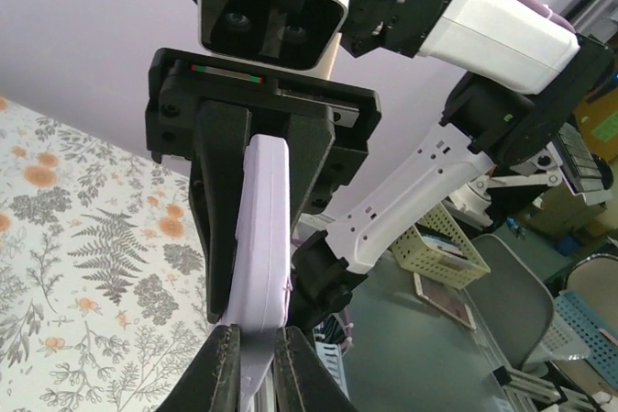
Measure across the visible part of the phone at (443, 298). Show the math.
Actual size ≈ 16.3 cm
Endpoints: (413, 279), (473, 318)
Apparent size = √((473 − 413)² + (318 − 279)²) = 72 px
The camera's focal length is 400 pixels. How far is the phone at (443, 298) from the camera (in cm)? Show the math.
Depth = focal length × actual size ÷ apparent size = 400 × 16.3 ÷ 72 = 90.6 cm
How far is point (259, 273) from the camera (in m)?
0.096
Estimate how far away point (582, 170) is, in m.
0.664
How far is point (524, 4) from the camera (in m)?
0.320
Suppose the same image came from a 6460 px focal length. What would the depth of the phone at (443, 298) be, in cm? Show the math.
Depth = focal length × actual size ÷ apparent size = 6460 × 16.3 ÷ 72 = 1462.5 cm
